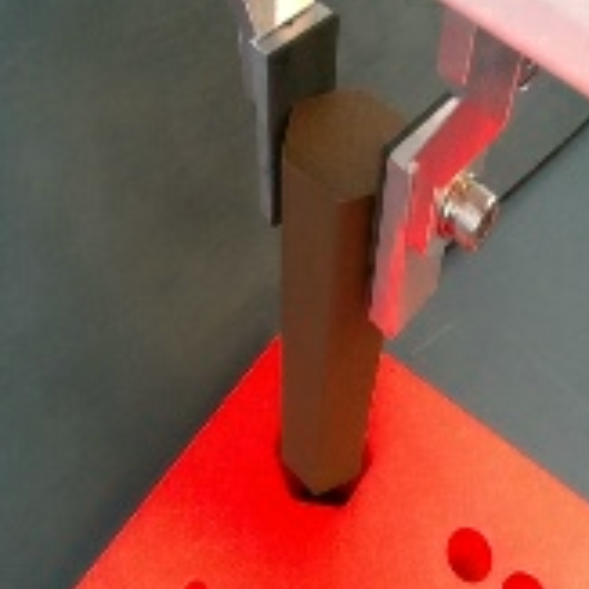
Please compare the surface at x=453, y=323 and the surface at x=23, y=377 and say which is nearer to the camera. The surface at x=23, y=377
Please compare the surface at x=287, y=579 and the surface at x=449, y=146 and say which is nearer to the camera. The surface at x=449, y=146
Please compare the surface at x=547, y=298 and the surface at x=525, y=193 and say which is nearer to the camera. The surface at x=547, y=298
